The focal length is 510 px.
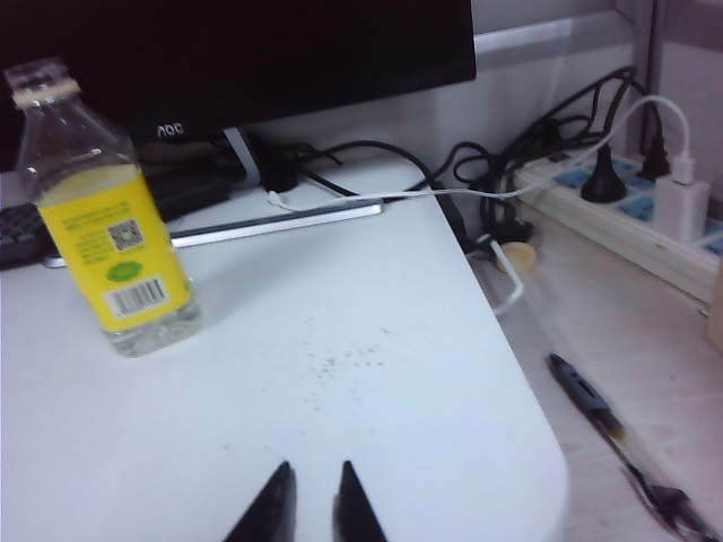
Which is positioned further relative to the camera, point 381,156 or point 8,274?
point 381,156

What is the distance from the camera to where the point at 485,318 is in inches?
11.81

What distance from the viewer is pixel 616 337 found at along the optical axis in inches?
13.92

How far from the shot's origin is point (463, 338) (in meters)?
0.288

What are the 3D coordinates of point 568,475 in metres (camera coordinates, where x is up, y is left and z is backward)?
(-0.082, -0.080, -0.206)

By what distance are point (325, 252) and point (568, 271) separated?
203 mm

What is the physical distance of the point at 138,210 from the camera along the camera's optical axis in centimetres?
29.4

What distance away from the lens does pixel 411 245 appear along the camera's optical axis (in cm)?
39.2

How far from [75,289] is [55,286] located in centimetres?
2.7

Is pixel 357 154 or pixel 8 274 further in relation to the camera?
pixel 357 154

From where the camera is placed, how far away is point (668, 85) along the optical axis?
0.543 meters

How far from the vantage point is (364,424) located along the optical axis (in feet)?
0.806

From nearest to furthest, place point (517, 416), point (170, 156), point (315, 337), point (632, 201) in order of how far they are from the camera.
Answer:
point (517, 416), point (315, 337), point (632, 201), point (170, 156)

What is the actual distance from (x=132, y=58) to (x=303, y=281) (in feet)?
0.802

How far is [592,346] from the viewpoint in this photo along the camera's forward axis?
0.350 m

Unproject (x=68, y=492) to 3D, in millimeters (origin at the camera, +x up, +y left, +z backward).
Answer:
(-104, 140, -240)

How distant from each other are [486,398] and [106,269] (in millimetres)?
220

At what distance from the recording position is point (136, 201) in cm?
29.2

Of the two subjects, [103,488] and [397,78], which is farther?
[397,78]

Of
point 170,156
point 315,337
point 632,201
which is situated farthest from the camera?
point 170,156

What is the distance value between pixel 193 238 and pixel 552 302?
1.016 feet

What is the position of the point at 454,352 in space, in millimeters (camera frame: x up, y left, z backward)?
(-45, -47, -279)

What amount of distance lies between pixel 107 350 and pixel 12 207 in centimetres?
34.4
